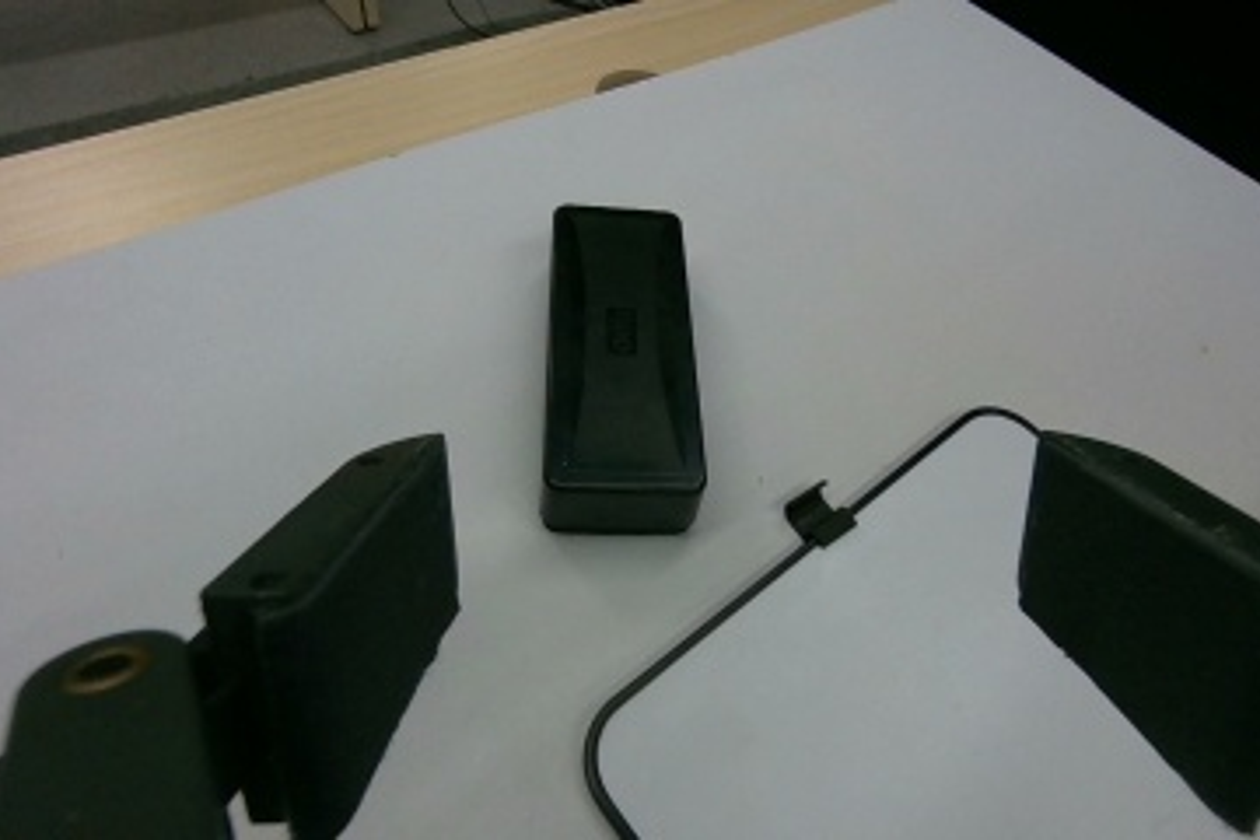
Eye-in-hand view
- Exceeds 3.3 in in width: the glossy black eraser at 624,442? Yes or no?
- No.
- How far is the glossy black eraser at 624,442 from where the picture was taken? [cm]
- About 23.1 cm.
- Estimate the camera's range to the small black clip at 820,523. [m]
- About 0.252 m.
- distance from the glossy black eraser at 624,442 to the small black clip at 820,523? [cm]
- About 7.2 cm.
